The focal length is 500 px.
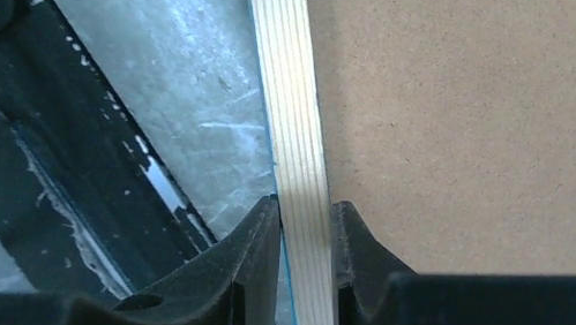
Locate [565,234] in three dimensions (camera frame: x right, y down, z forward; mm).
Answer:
(117, 31, 204)

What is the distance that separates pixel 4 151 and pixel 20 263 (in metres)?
0.070

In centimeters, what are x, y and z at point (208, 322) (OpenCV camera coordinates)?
(-0.9, 1.9, 6.2)

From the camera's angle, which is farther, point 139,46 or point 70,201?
point 70,201

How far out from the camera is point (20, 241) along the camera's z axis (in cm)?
31.5

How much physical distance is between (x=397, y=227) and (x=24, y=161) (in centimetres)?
21.7

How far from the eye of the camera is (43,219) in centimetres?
30.7

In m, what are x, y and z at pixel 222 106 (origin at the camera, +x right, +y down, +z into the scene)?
(-0.035, -0.030, 0.270)

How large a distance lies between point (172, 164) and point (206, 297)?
216 millimetres

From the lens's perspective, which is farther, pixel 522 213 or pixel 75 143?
pixel 75 143

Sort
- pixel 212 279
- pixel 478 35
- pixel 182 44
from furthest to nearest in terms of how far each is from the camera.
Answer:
1. pixel 182 44
2. pixel 478 35
3. pixel 212 279

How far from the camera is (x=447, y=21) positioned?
18.7 centimetres

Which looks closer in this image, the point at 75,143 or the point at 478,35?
the point at 478,35

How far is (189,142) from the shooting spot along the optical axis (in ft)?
0.918

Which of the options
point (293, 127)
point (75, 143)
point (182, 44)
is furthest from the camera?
point (75, 143)

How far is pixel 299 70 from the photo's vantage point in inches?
4.88

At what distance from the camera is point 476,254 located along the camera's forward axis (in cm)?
21.5

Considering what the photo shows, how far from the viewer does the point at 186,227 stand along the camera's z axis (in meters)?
0.293

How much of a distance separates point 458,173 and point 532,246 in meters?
0.046

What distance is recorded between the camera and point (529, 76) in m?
0.187

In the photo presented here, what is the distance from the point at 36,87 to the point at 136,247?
0.106 m

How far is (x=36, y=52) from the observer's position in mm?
282

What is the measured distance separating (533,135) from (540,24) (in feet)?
0.143
